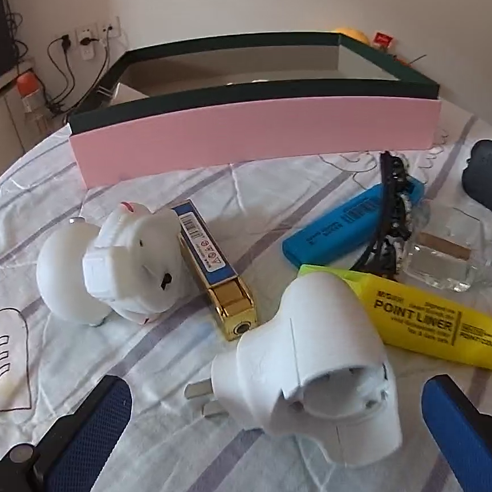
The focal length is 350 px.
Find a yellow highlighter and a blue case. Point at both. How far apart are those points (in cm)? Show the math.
Yellow highlighter: at (413, 319), depth ≈ 13.6 cm
Blue case: at (346, 227), depth ≈ 17.9 cm
Offset across the image ≈ 4.8 cm
Depth offset = 17.9 − 13.6 = 4.3 cm
Total distance = √(offset across the image² + depth offset²) = √(4.8² + 4.3²) = 6.4 cm
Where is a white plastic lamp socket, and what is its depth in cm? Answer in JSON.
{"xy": [311, 373], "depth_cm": 8.3}
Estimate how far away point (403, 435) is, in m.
0.114
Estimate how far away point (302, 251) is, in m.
0.171
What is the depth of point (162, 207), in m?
0.210
